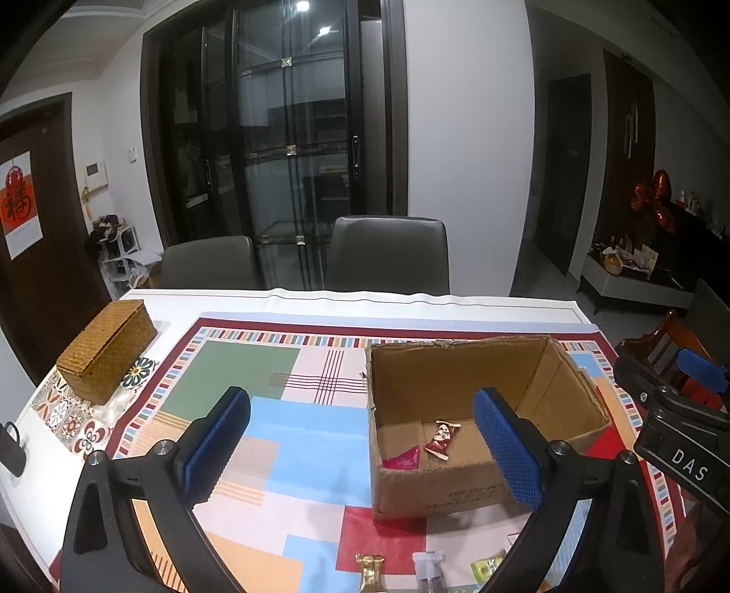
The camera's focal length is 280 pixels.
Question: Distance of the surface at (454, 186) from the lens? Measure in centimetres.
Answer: Roughly 114.3cm.

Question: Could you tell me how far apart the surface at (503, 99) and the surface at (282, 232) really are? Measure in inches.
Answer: Just about 53.8in.

